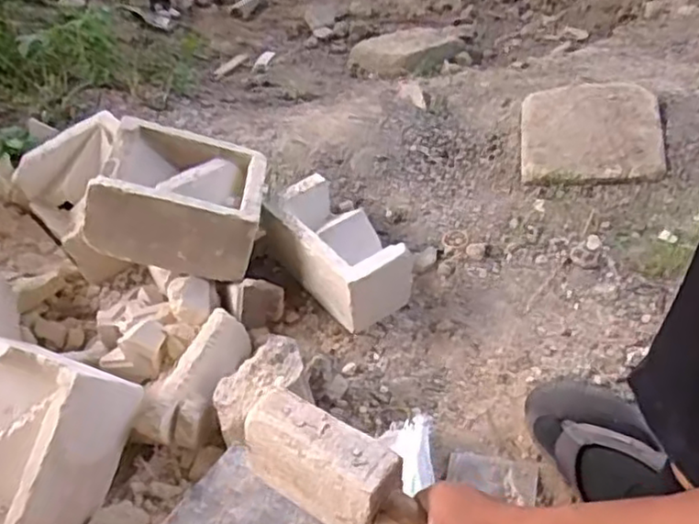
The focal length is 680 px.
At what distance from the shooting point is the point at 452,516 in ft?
1.650

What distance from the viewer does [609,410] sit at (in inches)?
28.03

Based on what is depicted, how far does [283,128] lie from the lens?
119.1 cm

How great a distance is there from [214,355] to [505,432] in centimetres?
35.2

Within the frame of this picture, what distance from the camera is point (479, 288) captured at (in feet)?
2.958

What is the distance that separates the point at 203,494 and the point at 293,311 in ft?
1.064

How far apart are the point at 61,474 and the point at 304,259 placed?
0.376m

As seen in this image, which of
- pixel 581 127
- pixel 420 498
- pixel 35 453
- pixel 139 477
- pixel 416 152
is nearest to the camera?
pixel 420 498

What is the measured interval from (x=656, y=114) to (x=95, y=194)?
0.799m

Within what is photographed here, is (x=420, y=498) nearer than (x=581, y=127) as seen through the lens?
Yes

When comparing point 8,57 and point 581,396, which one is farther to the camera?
point 8,57

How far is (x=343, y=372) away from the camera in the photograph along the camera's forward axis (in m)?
0.843

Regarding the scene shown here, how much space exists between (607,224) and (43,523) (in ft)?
2.597

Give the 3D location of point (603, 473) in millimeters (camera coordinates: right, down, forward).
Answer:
(247, 205, 626)

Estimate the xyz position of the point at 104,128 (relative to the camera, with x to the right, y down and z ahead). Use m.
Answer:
(-0.372, -0.197, 1.081)

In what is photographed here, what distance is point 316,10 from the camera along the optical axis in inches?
76.94

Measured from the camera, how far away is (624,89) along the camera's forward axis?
1.045m

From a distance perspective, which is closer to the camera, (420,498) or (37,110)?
(420,498)

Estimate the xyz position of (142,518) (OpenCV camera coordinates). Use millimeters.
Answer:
(-221, 276, 706)

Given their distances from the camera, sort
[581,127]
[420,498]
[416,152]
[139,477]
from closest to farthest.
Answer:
[420,498]
[139,477]
[581,127]
[416,152]

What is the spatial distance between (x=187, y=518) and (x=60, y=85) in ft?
3.072

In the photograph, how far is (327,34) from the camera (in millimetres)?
1858

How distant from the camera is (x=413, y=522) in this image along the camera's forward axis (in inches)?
21.09
